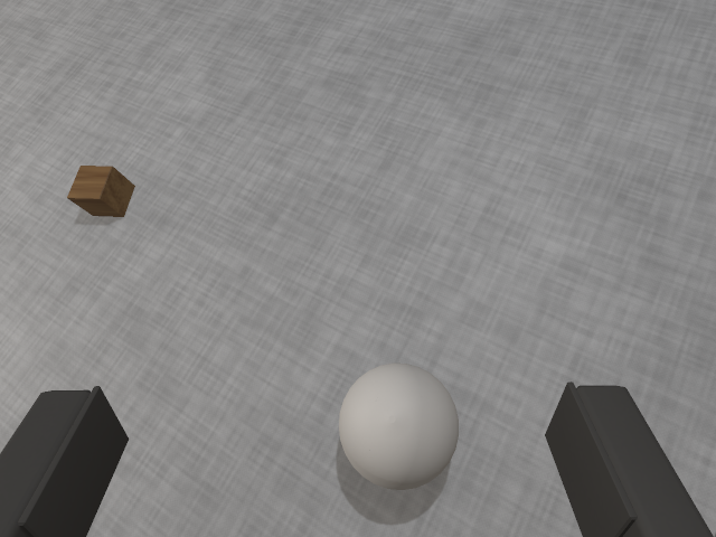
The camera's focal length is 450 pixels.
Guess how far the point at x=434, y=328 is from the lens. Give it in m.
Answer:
The z-distance from the camera to the point at x=434, y=328 is 0.301 m.
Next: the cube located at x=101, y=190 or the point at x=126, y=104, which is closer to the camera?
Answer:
Of the cube located at x=101, y=190 and the point at x=126, y=104, nearest the camera position is the cube located at x=101, y=190.
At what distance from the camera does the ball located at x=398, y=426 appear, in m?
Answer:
The ball located at x=398, y=426 is at a depth of 0.219 m.
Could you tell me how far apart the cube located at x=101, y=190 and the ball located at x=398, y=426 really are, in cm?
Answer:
In the real scene, the cube located at x=101, y=190 and the ball located at x=398, y=426 are separated by 29.6 cm, point to point.
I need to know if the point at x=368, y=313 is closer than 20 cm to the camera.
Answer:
no
